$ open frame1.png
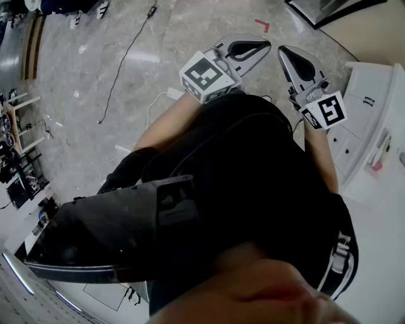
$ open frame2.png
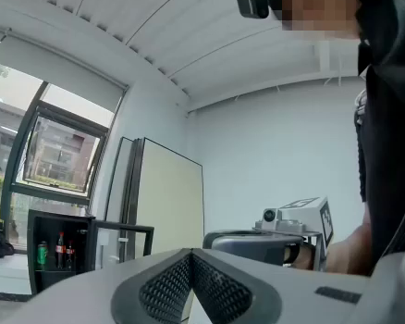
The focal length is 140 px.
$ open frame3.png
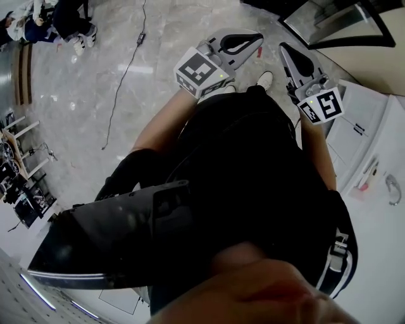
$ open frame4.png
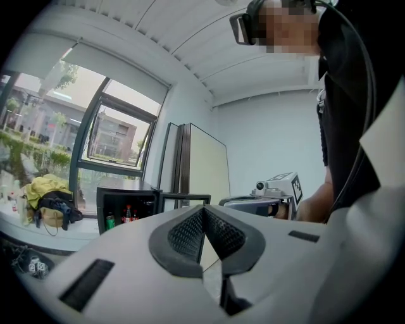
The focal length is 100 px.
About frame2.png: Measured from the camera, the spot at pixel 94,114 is 5 feet away.
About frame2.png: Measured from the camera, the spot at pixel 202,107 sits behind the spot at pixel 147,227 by 5 feet.
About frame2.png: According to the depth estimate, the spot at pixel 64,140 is 4 feet from the camera.
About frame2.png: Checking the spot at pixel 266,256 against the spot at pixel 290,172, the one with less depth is the spot at pixel 266,256.
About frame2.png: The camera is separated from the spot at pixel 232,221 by 5 feet.
